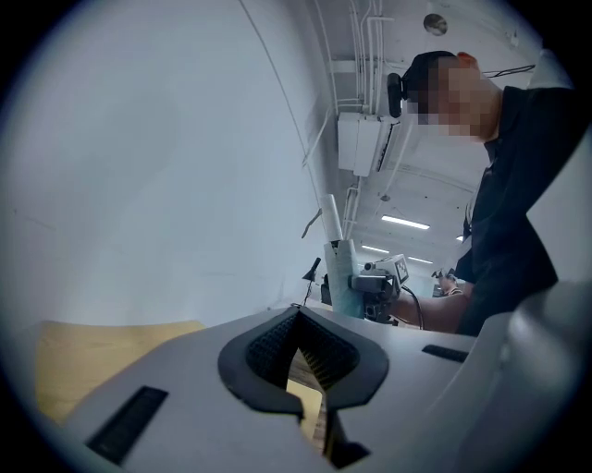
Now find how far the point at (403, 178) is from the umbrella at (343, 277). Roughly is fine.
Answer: The point at (403, 178) lies at a distance from the umbrella at (343, 277) of about 3.52 metres.
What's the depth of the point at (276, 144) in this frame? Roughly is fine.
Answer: The estimated depth of the point at (276, 144) from the camera is 0.80 metres.
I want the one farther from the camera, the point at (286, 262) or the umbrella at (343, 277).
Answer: Between the point at (286, 262) and the umbrella at (343, 277), the greater distance from the camera belongs to the point at (286, 262).
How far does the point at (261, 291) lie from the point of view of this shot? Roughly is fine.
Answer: The point at (261, 291) lies at roughly 1.03 metres from the camera.
